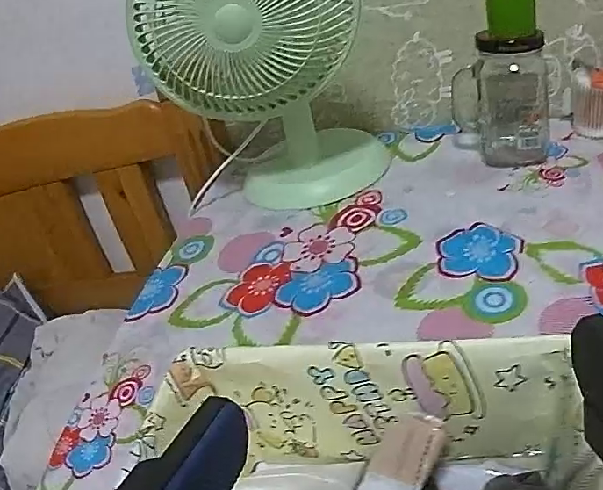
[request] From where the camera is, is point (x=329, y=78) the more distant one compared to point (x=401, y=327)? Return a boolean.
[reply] true
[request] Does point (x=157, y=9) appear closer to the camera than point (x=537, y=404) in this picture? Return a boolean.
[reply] false
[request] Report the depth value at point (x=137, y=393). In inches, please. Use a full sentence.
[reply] The depth of point (x=137, y=393) is 15.8 inches.
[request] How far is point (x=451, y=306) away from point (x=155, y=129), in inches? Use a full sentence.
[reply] The direct distance between point (x=451, y=306) and point (x=155, y=129) works out to 20.3 inches.
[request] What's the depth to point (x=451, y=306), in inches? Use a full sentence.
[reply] Along the camera's viewing axis, point (x=451, y=306) is 15.5 inches out.
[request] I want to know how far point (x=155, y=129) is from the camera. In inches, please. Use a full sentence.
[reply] Point (x=155, y=129) appears at a camera distance of 29.0 inches.
